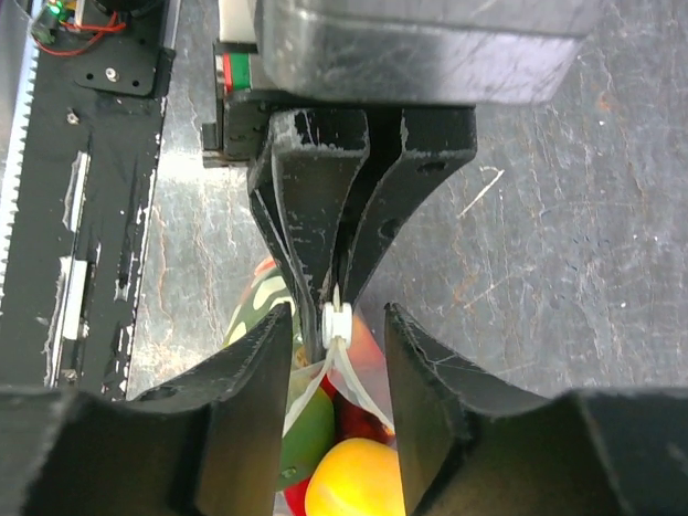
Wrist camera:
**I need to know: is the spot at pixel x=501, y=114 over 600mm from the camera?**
No.

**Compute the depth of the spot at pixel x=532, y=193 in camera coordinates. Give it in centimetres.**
Roughly 43.4cm from the viewpoint.

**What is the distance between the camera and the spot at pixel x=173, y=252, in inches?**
Close to 15.5in.

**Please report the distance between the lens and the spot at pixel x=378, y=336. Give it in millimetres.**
Around 409mm.

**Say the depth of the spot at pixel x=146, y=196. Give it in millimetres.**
The spot at pixel x=146, y=196 sits about 393mm away.

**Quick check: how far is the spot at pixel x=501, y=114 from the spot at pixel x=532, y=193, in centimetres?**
About 8.6cm.

